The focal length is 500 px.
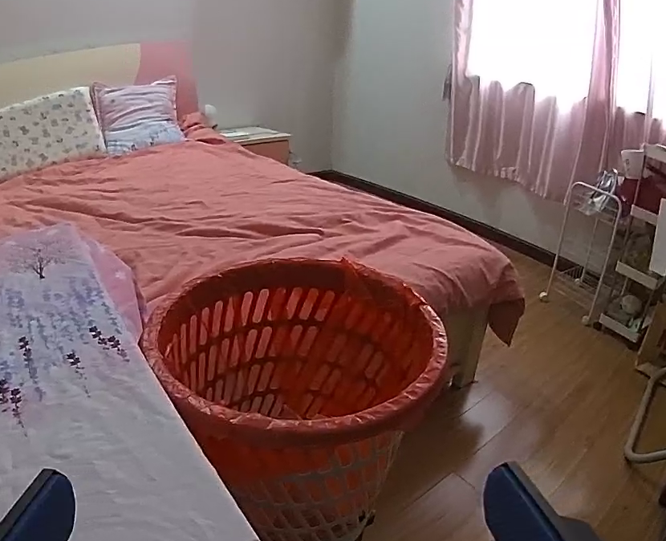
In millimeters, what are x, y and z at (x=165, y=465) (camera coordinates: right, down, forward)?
(-98, 114, 264)

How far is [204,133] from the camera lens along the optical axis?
7.746 ft

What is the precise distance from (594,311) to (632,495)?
977mm

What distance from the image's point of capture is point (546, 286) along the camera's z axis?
7.220ft

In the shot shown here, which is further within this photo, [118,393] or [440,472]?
[440,472]

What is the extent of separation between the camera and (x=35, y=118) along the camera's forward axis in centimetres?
188.3

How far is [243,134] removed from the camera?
104.59 inches

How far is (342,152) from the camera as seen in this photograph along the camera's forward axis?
11.119ft

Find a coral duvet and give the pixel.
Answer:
(219, 218)

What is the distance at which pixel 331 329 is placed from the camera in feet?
1.858

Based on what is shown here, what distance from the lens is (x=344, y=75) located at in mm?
3185

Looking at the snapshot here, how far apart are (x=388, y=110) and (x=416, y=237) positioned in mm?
1941

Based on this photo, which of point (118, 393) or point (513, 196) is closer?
point (118, 393)

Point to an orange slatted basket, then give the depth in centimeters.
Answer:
[295, 363], 58.8 centimeters

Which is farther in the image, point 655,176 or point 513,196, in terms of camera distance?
point 513,196

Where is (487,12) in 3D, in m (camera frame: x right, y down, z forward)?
(0.834, -1.374, 2.281)

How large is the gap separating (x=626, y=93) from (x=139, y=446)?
7.632 feet

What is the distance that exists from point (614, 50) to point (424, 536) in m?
2.072

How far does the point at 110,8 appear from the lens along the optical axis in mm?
2122
